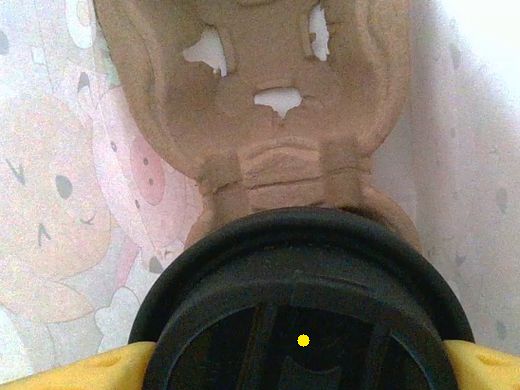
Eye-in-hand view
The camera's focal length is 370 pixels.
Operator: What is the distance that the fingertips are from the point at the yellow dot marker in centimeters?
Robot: 1.3
